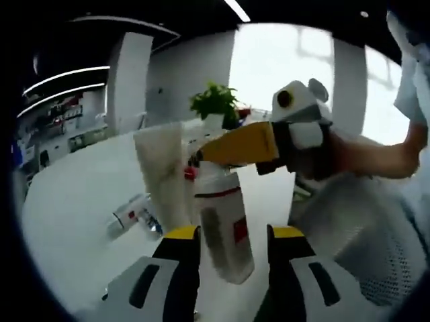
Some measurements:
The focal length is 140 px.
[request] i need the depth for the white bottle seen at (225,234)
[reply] 9.7 centimetres
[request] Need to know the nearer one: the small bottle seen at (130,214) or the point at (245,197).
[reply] the small bottle seen at (130,214)
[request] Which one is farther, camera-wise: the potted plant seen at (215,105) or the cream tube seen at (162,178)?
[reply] the potted plant
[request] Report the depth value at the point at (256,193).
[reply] 34.9 centimetres
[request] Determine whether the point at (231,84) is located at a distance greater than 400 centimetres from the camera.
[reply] no
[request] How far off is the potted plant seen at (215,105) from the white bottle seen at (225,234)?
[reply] 91.3 centimetres
